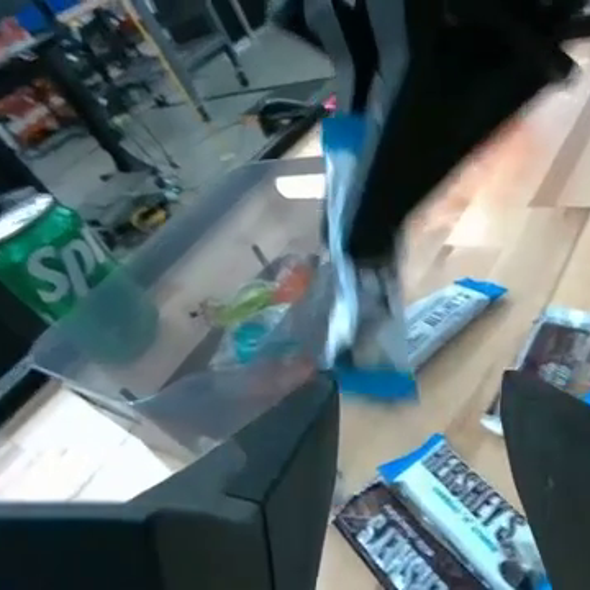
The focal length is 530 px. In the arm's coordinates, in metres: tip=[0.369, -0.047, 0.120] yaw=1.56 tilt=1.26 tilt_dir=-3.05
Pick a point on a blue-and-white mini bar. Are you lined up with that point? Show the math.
Blue-and-white mini bar: at (354, 312)
Spot straight below the gripper: below the picture
Gap right in the picture ≈ -0.022 m
Gap up in the picture ≈ 0.051 m
Picture right, in the arm's axes = (cos(yaw), sin(yaw)) = (cos(1.56), sin(1.56)) = (0.011, 1.000)
Picture up, in the arm's axes = (-sin(yaw), cos(yaw)) = (-1.000, 0.011)
Move = gap right · picture right + gap up · picture up = -0.022 · (0.011, 1.000) + 0.051 · (-1.000, 0.011) = (-0.051, -0.021) m
New position = tip + move = (0.369, -0.047) + (-0.051, -0.021) = (0.318, -0.068) m
Distance to move = √((-0.051)² + (-0.021)²) = 0.055 m
Lined up (within 0.02 m)? 0.055 ≥ 0.02, so no
